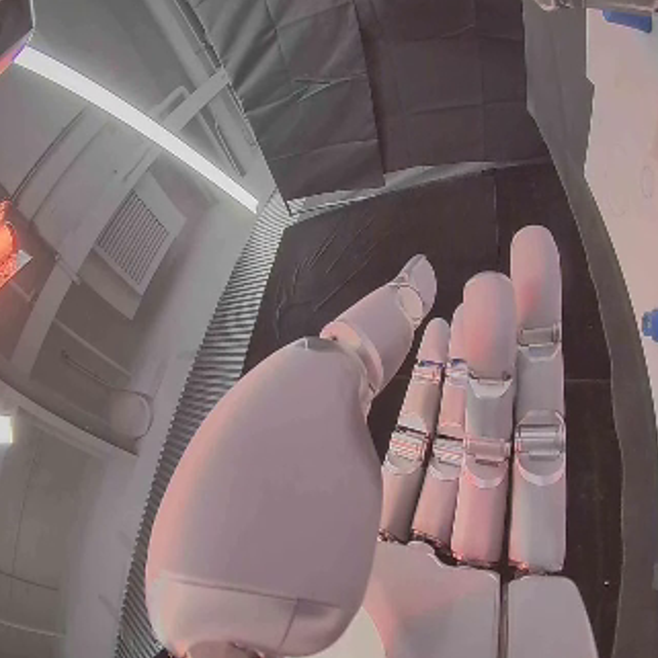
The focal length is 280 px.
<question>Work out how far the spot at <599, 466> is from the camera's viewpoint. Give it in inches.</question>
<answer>16.7 in</answer>
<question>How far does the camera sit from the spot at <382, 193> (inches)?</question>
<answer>54.4 in</answer>
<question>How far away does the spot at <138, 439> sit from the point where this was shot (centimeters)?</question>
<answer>132.8 cm</answer>
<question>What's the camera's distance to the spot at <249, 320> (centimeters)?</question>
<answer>140.0 cm</answer>
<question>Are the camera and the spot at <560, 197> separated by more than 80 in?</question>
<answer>no</answer>
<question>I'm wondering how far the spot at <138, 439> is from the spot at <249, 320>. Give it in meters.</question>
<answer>0.848 m</answer>
